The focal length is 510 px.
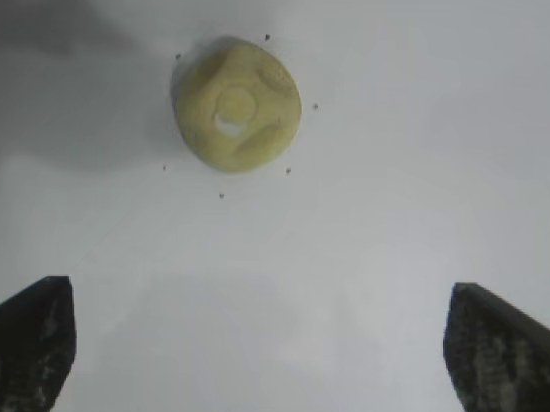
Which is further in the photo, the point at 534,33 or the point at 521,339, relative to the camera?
the point at 534,33

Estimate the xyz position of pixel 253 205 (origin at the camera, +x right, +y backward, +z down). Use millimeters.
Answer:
(-12, -274, 0)

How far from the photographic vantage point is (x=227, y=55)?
9.61 inches

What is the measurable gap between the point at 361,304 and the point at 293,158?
3.38 inches

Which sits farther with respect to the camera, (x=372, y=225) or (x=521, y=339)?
(x=372, y=225)

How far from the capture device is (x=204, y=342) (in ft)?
0.91

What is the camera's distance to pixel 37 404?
4.11 inches

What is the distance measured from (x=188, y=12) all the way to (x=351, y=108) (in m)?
0.10

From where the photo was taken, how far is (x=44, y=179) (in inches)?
10.67

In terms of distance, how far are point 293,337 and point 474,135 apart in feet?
0.47

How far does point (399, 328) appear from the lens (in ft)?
0.91

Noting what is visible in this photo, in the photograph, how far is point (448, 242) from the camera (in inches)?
10.91

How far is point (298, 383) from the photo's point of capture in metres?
0.28

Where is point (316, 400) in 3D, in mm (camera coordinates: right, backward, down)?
(22, -280, 103)

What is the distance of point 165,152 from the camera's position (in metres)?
0.27

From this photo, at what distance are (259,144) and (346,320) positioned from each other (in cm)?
10.7

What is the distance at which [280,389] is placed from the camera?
27.9cm

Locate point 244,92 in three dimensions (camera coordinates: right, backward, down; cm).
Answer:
(-1.4, -23.6, -5.3)

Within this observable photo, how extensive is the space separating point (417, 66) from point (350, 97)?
0.04m

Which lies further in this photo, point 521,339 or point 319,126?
point 319,126

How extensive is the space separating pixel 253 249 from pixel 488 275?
0.12m
